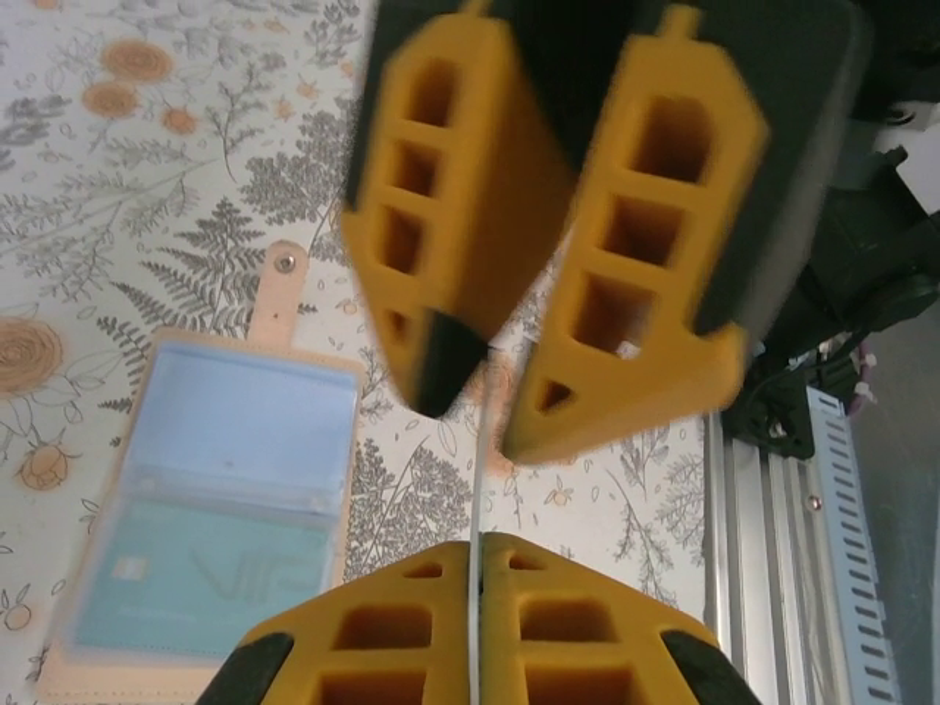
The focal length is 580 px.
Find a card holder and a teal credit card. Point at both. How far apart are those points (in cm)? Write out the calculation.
Card holder: at (221, 532), depth ≈ 24.7 cm
Teal credit card: at (187, 576), depth ≈ 23.5 cm
Offset across the image ≈ 1.7 cm
Depth offset = 24.7 - 23.5 = 1.2 cm
Distance = √(offset across the image² + depth offset²) = √(1.7² + 1.2²) = 2.1 cm
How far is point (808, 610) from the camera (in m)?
0.34
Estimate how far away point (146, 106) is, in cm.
35.1
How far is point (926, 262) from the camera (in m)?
0.32
